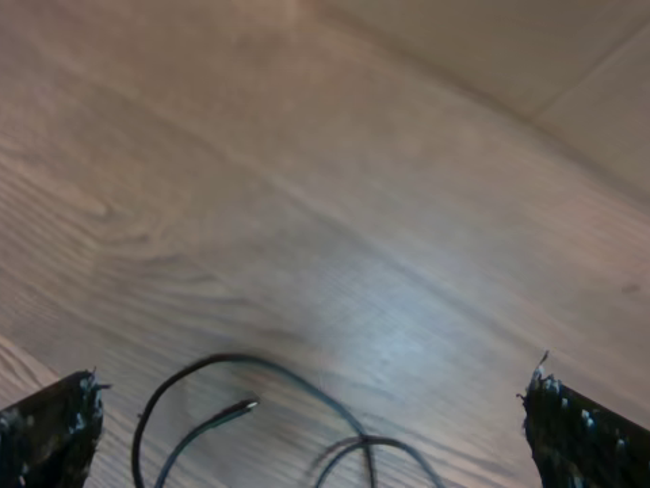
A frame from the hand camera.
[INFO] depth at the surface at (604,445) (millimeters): 72
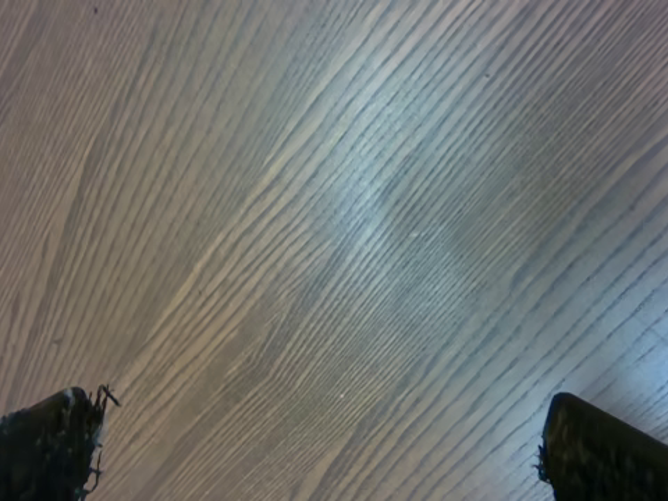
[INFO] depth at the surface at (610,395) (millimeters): 271
